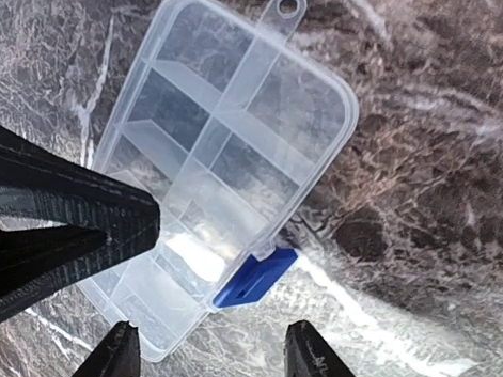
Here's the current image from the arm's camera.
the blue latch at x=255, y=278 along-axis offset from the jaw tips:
0.020 metres
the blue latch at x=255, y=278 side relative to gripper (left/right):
Right
